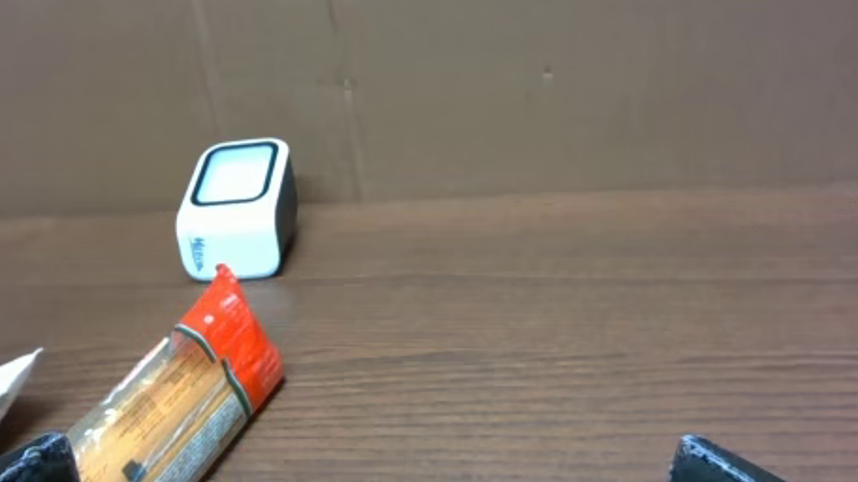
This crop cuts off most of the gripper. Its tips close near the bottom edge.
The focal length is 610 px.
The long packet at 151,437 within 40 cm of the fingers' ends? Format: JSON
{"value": true}
